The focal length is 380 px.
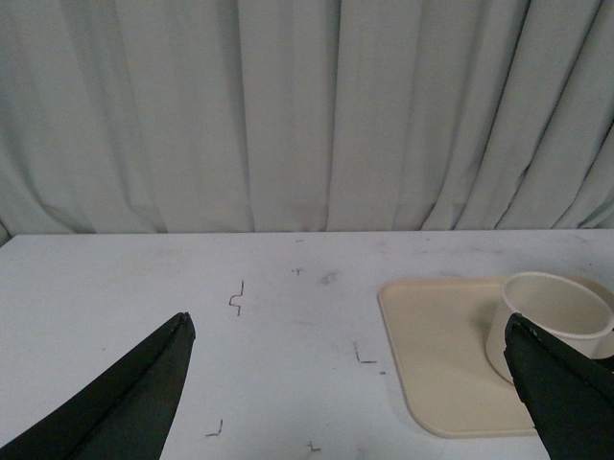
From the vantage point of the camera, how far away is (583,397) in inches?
2.96

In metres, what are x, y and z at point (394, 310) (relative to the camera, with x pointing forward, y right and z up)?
(0.478, 0.110, -0.093)

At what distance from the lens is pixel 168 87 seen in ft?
1.57

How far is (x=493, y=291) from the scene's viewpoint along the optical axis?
0.51 metres

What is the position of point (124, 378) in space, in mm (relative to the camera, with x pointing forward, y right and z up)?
(74, -35, -28)

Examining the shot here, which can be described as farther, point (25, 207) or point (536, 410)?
point (25, 207)

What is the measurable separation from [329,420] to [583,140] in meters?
0.51

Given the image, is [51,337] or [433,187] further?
[433,187]

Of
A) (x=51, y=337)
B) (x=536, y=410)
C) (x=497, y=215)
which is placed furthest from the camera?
(x=497, y=215)

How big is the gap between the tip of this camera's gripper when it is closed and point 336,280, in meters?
0.43

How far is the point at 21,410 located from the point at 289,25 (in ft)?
1.60

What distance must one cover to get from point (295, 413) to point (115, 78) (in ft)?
1.48

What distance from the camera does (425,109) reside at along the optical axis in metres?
0.52

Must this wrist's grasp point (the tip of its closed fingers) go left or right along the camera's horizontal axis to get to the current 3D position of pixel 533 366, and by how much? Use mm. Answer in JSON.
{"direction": "right", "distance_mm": 44}

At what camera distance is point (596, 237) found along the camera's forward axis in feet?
2.07

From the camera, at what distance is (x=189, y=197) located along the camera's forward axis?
0.58 metres

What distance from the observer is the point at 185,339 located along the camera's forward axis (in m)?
0.10

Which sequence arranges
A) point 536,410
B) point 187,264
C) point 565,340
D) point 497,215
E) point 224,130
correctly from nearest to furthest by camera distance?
point 536,410
point 565,340
point 224,130
point 187,264
point 497,215

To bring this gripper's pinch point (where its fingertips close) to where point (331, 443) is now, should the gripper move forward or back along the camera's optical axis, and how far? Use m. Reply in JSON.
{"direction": "forward", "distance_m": 0.230}

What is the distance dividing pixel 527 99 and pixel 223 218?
1.517ft

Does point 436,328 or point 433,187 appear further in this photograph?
point 433,187

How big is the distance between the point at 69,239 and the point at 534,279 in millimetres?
673

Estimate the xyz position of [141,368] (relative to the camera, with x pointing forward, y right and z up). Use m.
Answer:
(0.077, -0.033, -0.027)

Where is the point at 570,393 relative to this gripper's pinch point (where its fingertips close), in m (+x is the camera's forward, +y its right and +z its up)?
(-0.023, 0.046, -0.011)

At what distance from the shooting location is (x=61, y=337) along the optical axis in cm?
44.2

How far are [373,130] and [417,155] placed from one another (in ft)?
0.28

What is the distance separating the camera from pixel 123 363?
0.255 feet
